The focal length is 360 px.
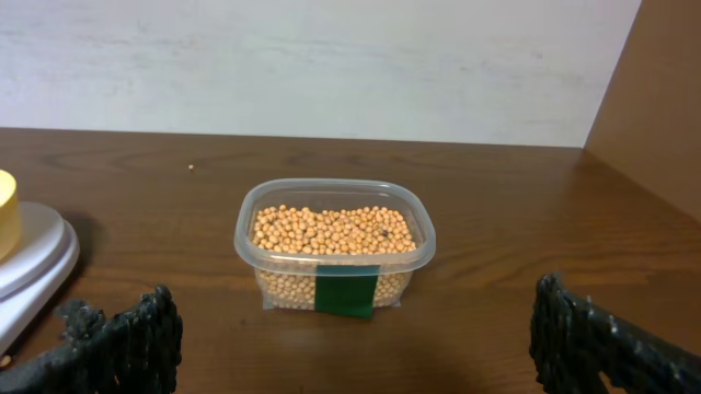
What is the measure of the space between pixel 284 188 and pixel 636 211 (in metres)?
0.48

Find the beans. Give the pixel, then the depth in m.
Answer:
(334, 229), 0.309 m

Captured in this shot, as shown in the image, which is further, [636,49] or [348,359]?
[636,49]

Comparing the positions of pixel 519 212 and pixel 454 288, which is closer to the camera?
pixel 454 288

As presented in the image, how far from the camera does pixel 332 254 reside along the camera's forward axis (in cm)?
27.8

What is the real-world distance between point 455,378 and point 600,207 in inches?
14.66

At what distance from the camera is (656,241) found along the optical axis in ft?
1.39

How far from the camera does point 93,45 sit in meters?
0.50

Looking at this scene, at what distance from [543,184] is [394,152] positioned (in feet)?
0.75

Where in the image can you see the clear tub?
(422, 236)

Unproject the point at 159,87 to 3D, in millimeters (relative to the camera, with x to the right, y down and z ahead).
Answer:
(-289, -167, 544)

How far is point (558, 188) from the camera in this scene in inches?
20.51

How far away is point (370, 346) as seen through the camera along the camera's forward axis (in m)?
0.27

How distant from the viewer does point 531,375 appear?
0.26 meters

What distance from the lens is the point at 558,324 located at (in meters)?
0.08

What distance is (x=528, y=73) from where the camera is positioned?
59.2cm

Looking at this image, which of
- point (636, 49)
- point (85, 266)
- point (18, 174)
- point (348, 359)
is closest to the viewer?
point (348, 359)

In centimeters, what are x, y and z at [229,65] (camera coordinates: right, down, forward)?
(-17.9, -19.8, 53.9)

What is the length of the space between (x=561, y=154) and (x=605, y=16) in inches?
8.83

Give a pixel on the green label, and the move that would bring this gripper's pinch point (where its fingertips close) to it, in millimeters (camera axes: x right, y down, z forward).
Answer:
(345, 298), offset (-1, 45, 182)
